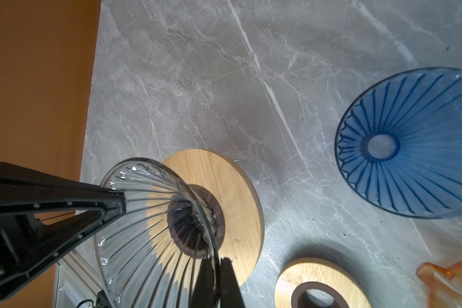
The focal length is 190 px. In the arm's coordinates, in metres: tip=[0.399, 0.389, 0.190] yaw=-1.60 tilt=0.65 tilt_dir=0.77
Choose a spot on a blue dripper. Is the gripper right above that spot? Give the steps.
Blue dripper: at (421, 144)
Spot straight below the gripper: (251, 231)
Offset right in the picture ≈ 0.129 m
Offset up in the picture ≈ 0.062 m
Picture right, in the arm's axes = (cos(yaw), sin(yaw)) = (cos(-1.60), sin(-1.60)) = (-0.029, -1.000)
Picture up, in the arm's axes = (-sin(yaw), cos(yaw)) = (1.000, -0.029)
Move = offset right * picture right + offset up * picture up = 0.129 * (-0.029, -1.000) + 0.062 * (1.000, -0.029) = (0.058, -0.131) m
New position = tip + move = (0.399, 0.389) + (0.058, -0.131) = (0.457, 0.258) m
Distance to move = sqrt(0.058^2 + (-0.131)^2) = 0.143 m
Lined up (within 0.02 m)? 0.143 >= 0.02, so no
